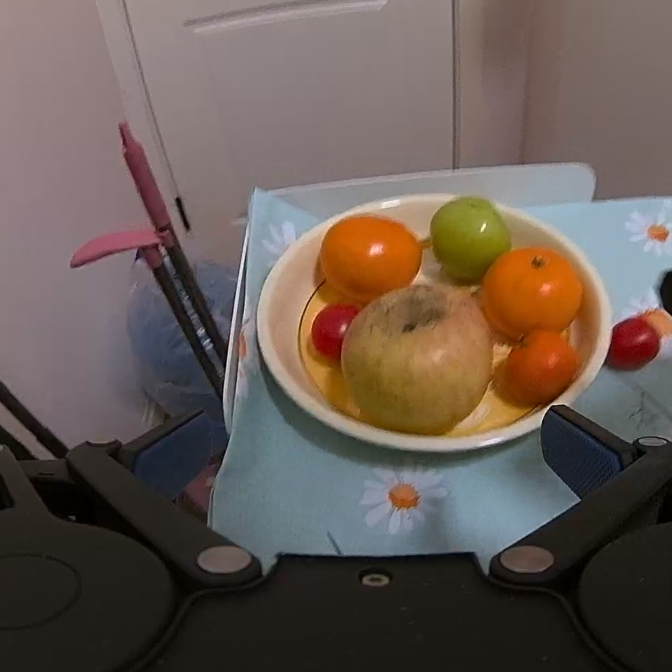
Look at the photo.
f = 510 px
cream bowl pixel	<592, 301>
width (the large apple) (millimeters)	69
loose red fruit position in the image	<631, 342>
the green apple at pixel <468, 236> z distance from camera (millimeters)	305
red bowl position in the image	not found
